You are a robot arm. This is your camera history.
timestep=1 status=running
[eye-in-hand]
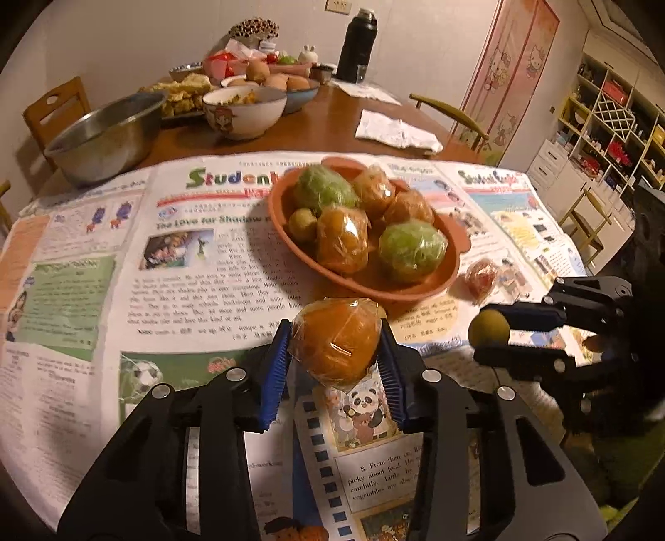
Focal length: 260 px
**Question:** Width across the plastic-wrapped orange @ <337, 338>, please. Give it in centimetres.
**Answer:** approximately 3.6 cm

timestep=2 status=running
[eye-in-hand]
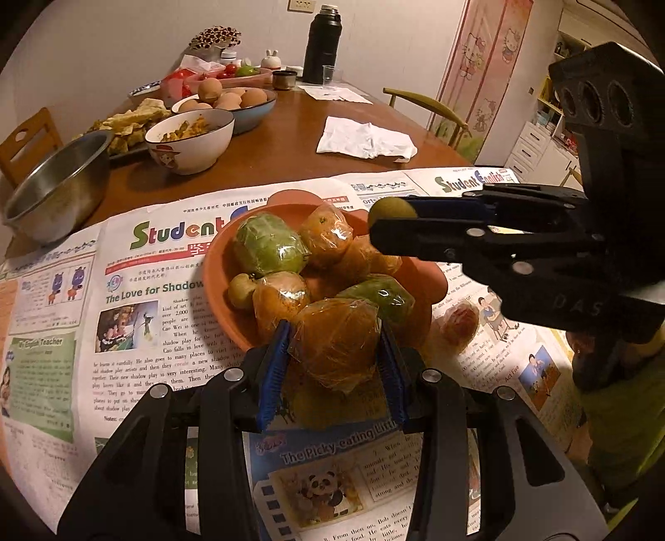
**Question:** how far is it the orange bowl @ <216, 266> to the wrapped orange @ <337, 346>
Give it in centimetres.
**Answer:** approximately 10.7 cm

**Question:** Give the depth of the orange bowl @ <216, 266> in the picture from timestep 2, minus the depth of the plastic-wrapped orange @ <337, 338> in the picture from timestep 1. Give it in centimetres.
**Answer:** 6.5 cm

